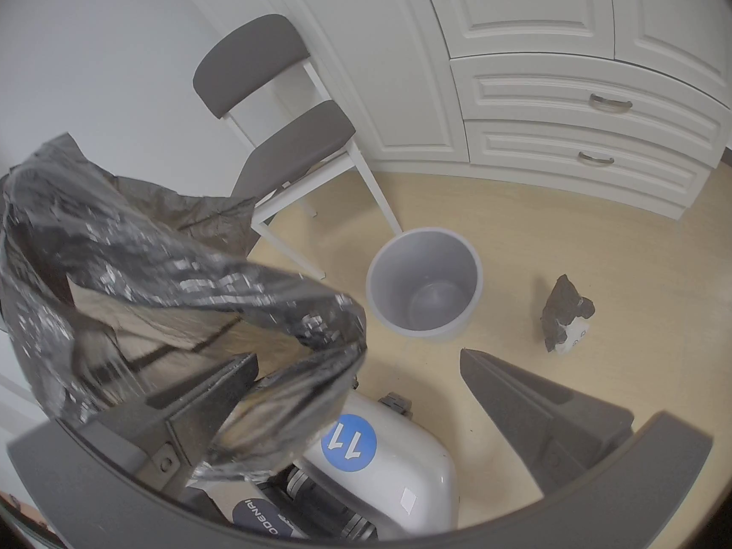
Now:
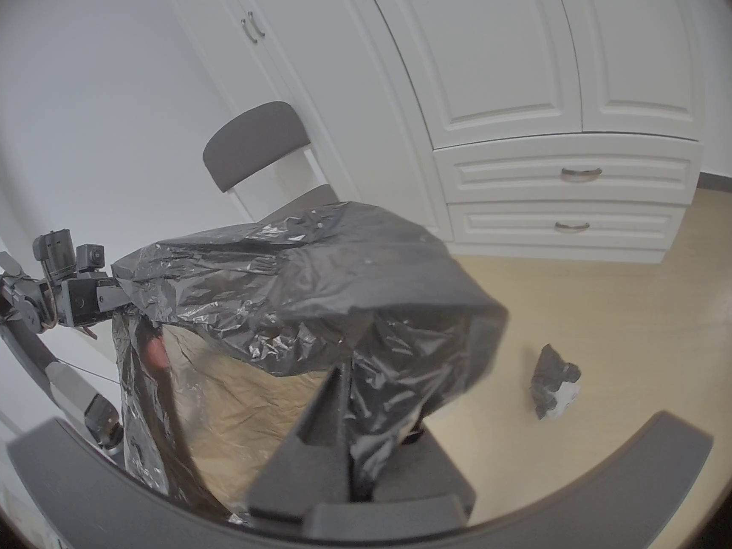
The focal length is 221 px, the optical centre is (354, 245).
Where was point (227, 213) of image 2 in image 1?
[228, 140]
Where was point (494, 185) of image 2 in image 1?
[516, 102]
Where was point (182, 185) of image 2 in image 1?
[175, 120]
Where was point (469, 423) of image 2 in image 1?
[476, 348]
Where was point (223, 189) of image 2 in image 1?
[218, 115]
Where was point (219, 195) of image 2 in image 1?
[214, 122]
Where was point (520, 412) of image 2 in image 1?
[527, 342]
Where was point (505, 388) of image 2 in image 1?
[514, 316]
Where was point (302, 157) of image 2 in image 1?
[301, 72]
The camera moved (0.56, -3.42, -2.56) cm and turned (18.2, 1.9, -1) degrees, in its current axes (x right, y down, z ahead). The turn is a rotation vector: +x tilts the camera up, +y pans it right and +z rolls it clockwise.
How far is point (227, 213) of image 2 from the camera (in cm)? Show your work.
Match in image 1: (228, 140)
Lens distortion: too large to triangulate
Estimated depth ≈ 108.2 cm
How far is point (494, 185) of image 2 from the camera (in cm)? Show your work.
Match in image 1: (516, 102)
Lens distortion: too large to triangulate
Estimated depth ≈ 55.5 cm
